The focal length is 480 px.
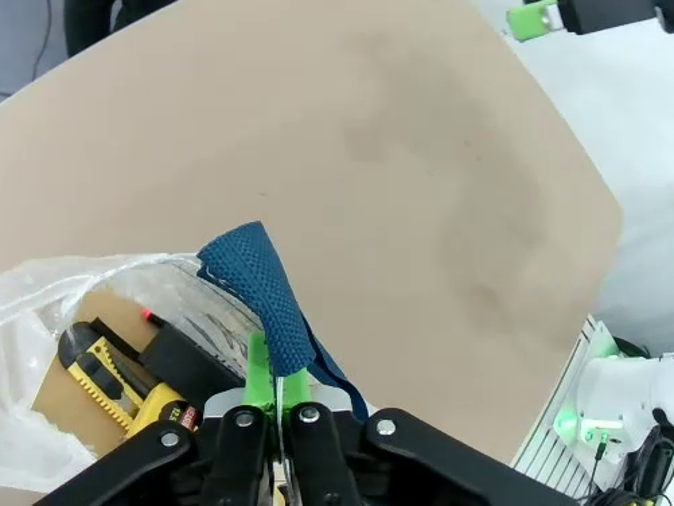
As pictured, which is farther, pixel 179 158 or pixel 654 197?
pixel 654 197

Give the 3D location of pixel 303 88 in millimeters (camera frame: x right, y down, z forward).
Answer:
(-33, -167, 471)

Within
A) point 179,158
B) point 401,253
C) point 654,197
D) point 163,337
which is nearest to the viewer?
point 163,337

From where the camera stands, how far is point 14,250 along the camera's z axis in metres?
0.319

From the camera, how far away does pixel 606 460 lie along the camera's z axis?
74.4 centimetres

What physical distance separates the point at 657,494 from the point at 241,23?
1.061 metres

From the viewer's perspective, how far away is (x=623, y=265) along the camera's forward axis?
4.360 ft

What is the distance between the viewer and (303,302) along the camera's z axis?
0.419 metres

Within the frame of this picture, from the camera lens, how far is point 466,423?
1.522 feet

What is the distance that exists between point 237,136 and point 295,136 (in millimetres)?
58

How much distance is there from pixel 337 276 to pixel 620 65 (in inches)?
39.27

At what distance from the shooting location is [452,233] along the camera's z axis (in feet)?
1.686

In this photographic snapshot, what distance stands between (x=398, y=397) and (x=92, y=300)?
282mm

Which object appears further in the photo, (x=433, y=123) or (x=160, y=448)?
(x=433, y=123)

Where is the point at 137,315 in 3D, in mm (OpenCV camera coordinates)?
(-152, 48, 347)

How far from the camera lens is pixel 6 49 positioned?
3.840 ft

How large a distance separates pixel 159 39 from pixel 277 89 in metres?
0.127

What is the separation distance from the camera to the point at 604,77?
1033mm

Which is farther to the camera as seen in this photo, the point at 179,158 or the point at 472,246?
the point at 472,246

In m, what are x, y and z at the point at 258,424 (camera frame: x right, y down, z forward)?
(-0.017, 0.039, 0.105)

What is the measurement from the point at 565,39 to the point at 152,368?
1.187 m

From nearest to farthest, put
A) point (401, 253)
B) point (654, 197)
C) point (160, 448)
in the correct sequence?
point (160, 448) → point (401, 253) → point (654, 197)

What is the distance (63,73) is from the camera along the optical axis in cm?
36.4
